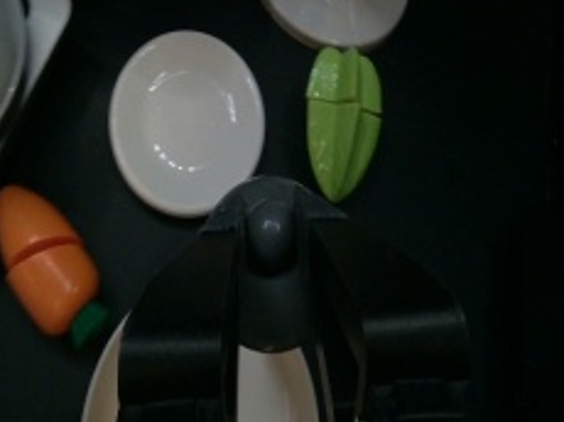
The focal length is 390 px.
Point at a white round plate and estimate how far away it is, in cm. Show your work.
Pixel: (187, 121)
Endpoints: (111, 123), (263, 123)
Apparent span = 263 − 111 = 152 px
Physical span ≈ 9.8 cm
Depth = focal length × physical span / apparent span = 390 × 9.8 / 152 = 25.1 cm
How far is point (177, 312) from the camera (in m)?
0.076
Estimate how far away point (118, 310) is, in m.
0.222
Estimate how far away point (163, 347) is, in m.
0.071
